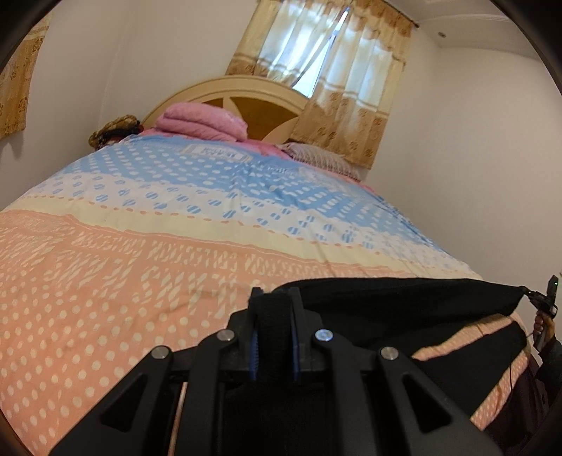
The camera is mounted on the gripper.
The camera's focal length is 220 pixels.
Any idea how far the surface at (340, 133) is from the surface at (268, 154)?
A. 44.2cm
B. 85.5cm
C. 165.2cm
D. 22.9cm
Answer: B
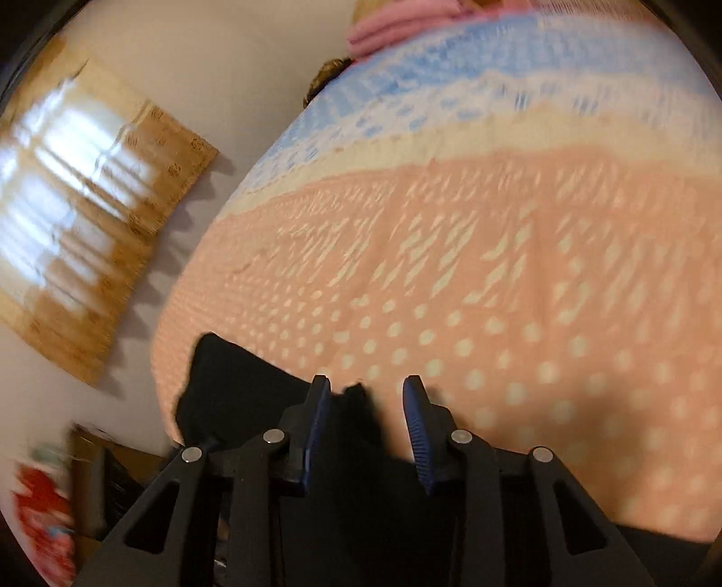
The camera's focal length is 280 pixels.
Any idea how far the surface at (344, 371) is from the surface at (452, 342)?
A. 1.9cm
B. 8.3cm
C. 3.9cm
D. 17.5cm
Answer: B
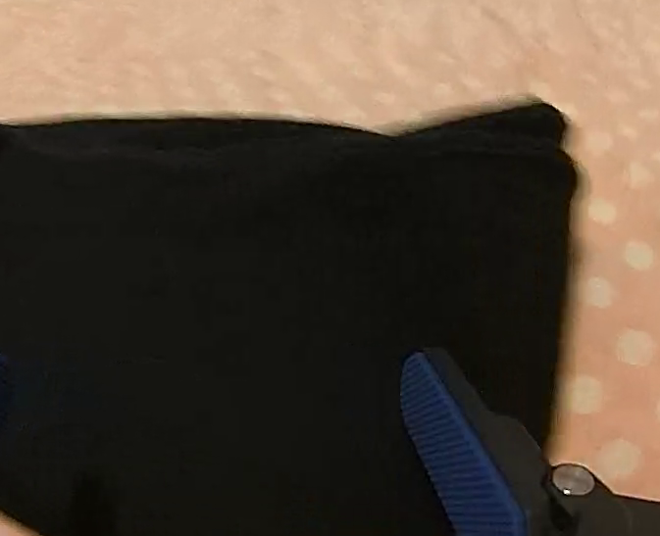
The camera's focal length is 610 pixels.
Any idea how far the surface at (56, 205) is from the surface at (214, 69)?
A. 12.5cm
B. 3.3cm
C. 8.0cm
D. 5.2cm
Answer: A
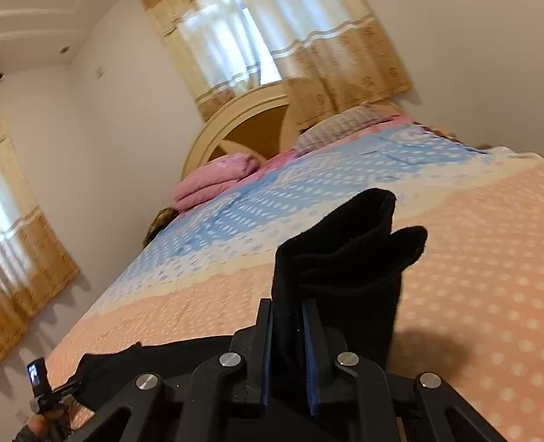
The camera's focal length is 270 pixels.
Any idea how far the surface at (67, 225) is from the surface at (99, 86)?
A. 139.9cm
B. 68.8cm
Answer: A
